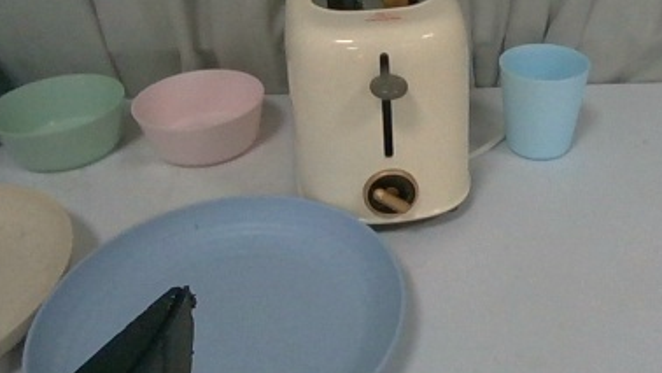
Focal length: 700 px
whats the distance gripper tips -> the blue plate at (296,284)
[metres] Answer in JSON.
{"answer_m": 0.394}
